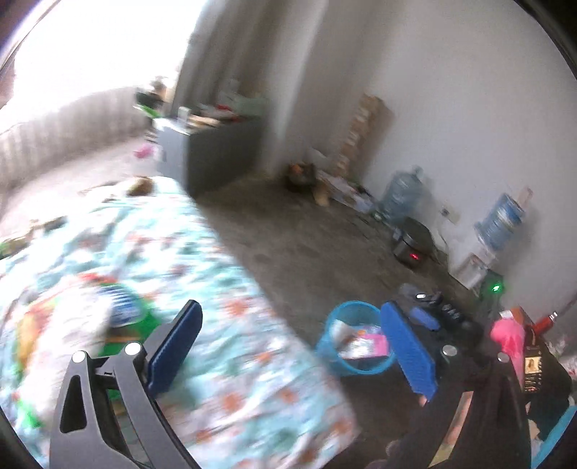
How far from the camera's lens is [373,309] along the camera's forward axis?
2.261 ft

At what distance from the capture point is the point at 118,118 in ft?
4.49

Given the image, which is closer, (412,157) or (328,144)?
(412,157)

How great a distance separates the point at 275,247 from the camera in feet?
3.51

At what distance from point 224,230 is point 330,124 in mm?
1276

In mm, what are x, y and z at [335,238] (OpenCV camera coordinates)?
(263, -24, 1237)

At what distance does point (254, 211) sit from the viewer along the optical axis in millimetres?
1222

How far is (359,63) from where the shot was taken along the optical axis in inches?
48.98

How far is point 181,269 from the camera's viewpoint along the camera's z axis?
0.957 ft

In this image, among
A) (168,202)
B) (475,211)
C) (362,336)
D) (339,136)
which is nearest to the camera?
(168,202)

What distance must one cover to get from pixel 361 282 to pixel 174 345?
1075 millimetres

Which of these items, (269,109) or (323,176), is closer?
(269,109)

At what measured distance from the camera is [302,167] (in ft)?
4.73

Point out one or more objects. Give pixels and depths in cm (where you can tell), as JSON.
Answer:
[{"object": "grey concrete floor", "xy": [295, 234], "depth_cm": 117.9}, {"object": "bed", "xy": [223, 274], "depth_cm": 30.9}, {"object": "blue mesh bin", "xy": [355, 337]}]

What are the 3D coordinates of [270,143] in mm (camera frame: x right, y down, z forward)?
(-121, -673, 1390)

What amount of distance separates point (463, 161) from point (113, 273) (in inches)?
73.88

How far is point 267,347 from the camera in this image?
250 millimetres

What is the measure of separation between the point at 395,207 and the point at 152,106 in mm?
1934
